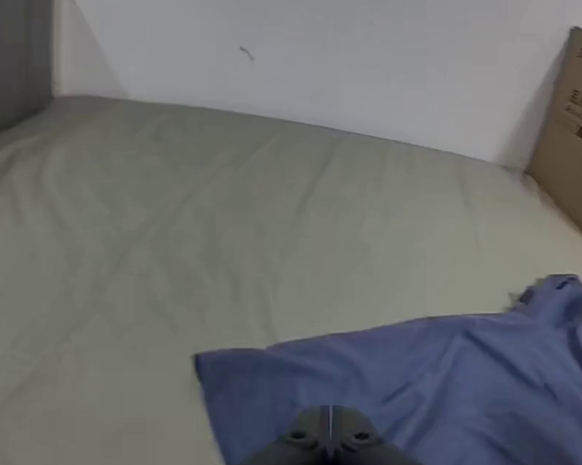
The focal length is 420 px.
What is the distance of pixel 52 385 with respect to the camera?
343 millimetres

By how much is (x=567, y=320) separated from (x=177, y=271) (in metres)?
0.55

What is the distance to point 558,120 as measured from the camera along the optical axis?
1042mm

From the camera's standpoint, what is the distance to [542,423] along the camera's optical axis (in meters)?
0.35

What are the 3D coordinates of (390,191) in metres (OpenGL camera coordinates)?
(0.204, 0.085, -0.834)

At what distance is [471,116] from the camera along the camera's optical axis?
1141 mm

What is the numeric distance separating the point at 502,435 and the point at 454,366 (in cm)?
10.3

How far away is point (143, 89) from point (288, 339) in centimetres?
99.8

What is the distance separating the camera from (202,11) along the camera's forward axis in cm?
103.4

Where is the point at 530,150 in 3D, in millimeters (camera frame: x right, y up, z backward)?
(772, 269, -1177)

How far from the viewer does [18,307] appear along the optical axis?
0.41 meters

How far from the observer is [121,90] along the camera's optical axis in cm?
115.7

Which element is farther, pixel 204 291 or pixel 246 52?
pixel 246 52

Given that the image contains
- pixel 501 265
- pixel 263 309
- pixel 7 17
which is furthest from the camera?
pixel 7 17

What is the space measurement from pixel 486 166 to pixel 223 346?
1.01 meters

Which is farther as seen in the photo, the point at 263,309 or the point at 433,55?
the point at 433,55

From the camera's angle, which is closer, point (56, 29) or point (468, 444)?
point (468, 444)

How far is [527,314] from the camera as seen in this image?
1.711 feet

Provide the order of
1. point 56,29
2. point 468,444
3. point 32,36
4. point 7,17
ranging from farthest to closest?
point 56,29, point 32,36, point 7,17, point 468,444

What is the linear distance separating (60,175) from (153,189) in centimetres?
19.1

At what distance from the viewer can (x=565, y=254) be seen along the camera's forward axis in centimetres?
73.0

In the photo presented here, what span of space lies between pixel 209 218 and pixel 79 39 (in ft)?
2.89

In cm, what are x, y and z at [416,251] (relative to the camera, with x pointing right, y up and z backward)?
(20.2, -3.1, -64.8)
